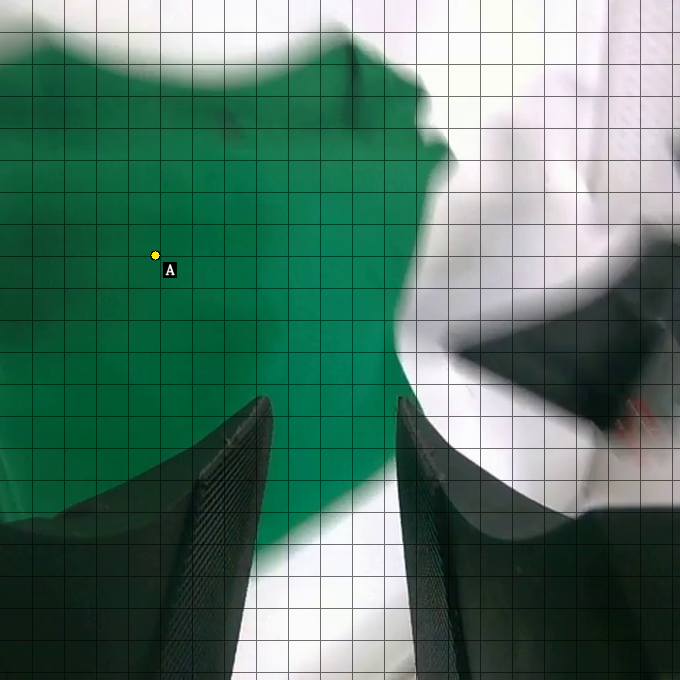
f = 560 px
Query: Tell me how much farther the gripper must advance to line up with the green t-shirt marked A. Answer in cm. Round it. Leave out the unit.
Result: 7
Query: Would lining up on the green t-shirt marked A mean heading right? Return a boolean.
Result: False
